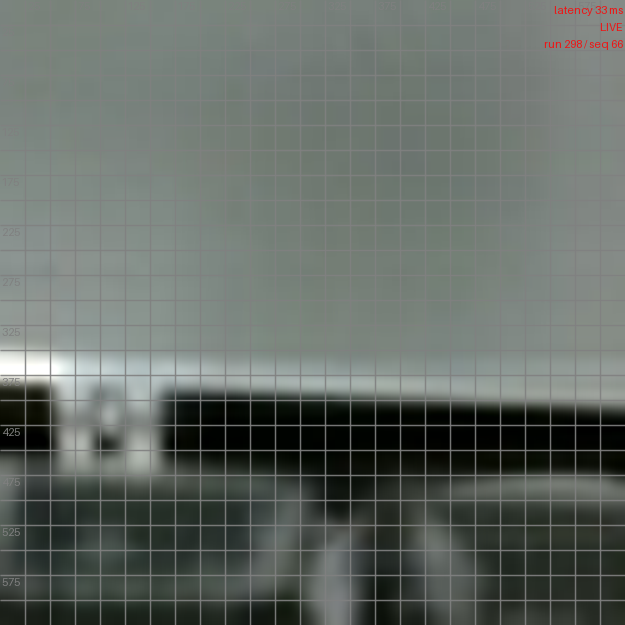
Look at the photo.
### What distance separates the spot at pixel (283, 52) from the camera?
It's roughly 217 mm from the lens.

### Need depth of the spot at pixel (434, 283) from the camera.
The camera is 232 mm from the spot at pixel (434, 283).

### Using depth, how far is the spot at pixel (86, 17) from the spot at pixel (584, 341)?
It comes to 78 mm.

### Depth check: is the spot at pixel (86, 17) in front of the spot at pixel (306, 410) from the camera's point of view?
Yes

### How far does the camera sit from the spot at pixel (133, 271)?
That's 232 mm.

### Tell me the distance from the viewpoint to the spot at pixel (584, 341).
Somewhere near 235 mm.

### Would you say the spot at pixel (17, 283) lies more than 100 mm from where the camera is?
Yes

